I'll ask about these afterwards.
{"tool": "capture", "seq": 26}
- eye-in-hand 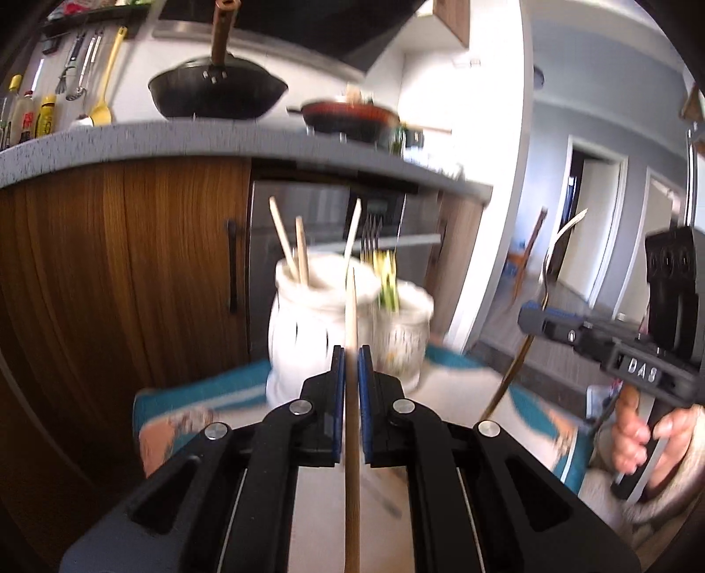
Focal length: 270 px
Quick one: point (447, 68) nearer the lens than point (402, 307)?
No
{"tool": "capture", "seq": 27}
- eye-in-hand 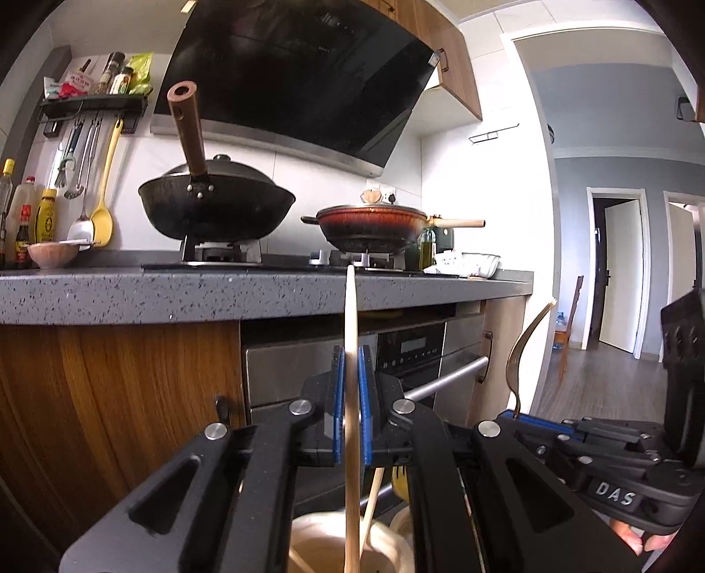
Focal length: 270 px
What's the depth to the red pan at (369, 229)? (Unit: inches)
26.2 inches
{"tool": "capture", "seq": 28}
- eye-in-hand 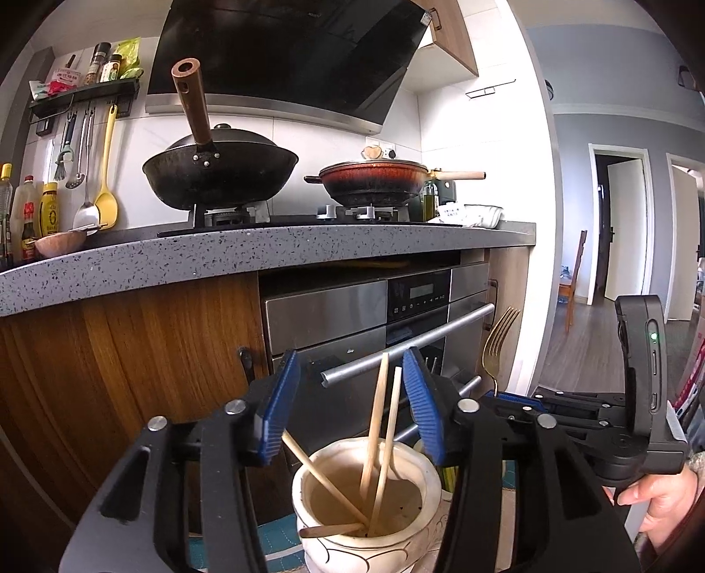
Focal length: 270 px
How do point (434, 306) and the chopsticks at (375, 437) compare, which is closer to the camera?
The chopsticks at (375, 437)
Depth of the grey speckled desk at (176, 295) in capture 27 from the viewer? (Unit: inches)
8.1 inches
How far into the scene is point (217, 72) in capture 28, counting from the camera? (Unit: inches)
21.3 inches
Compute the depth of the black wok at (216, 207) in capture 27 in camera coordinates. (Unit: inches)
16.2 inches
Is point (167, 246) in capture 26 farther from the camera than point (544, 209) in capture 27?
No
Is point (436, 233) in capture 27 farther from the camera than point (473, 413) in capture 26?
Yes
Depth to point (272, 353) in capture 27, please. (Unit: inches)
11.9 inches
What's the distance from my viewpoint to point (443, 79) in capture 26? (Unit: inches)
38.8 inches
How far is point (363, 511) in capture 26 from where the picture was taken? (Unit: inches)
6.6 inches
